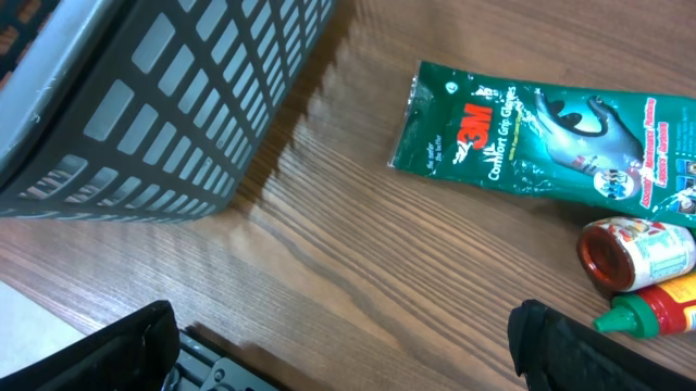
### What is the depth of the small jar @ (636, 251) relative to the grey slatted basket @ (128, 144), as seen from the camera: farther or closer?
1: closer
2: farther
2: farther

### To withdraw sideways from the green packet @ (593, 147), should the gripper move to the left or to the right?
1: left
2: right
1: left

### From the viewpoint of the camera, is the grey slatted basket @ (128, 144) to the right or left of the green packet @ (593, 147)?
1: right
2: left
2: left

